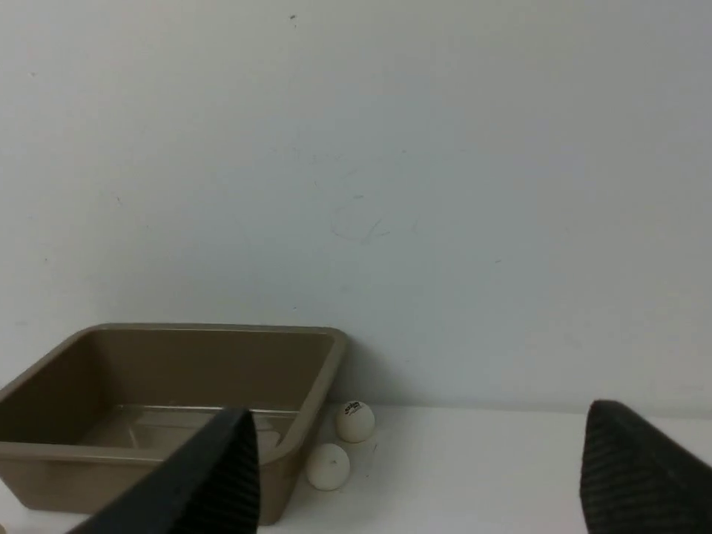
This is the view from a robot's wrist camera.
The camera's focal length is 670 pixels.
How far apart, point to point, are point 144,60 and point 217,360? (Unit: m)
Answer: 0.306m
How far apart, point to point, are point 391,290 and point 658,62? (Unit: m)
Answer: 0.319m
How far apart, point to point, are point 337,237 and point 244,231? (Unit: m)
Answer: 0.097m
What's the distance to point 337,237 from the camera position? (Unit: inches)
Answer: 26.5in
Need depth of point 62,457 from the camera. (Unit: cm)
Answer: 54.3cm
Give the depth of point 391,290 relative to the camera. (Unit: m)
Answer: 0.685m
